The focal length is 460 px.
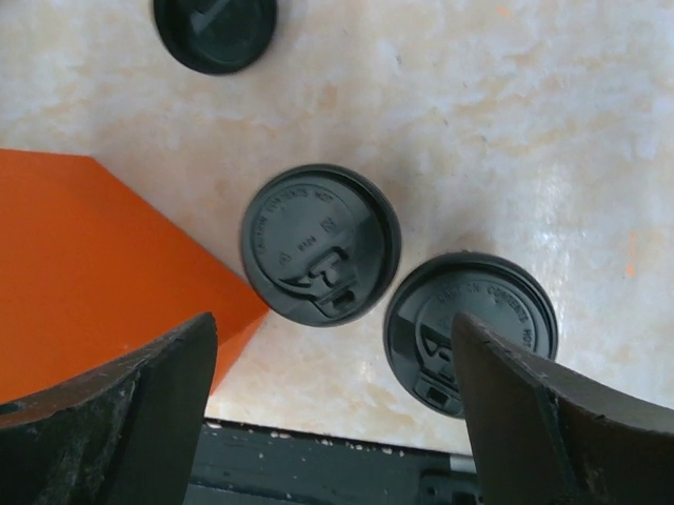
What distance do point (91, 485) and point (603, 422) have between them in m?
0.080

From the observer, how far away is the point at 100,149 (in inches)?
15.55

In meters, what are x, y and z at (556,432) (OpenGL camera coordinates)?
(0.038, -0.031, -0.076)

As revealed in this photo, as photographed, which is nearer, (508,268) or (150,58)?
(508,268)

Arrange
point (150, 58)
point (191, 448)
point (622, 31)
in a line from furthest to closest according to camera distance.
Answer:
point (150, 58) → point (622, 31) → point (191, 448)

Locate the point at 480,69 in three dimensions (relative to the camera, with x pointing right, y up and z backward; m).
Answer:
(0.100, 0.127, -0.315)

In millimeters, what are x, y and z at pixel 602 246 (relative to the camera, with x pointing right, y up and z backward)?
(188, 4, -315)

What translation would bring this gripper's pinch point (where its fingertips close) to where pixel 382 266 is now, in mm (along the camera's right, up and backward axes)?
(25, 14, -87)

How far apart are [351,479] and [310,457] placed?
0.040 m

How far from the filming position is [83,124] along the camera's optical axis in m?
0.395

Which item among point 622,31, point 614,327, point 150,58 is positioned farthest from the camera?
point 150,58

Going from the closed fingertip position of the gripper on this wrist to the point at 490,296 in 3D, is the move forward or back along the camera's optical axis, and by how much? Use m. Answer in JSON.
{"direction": "forward", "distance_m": 0.074}

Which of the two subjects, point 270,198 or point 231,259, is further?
point 231,259

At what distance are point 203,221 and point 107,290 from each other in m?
0.131

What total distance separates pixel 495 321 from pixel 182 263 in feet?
0.757

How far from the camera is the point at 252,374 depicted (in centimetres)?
39.8

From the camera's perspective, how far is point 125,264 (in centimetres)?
29.8

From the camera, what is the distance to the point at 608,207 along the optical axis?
1.019 ft

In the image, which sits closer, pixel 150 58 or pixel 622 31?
pixel 622 31

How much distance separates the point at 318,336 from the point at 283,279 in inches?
5.52

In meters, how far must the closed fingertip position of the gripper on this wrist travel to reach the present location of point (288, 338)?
0.244

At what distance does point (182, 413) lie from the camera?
11.5cm

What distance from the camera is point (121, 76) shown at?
379 millimetres

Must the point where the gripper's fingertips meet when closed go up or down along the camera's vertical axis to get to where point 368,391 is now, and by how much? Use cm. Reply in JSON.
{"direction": "down", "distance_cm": 9.4}

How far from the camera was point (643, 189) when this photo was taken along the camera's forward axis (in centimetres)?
30.4

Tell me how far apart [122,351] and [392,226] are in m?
0.153

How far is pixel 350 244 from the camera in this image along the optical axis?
0.236 metres
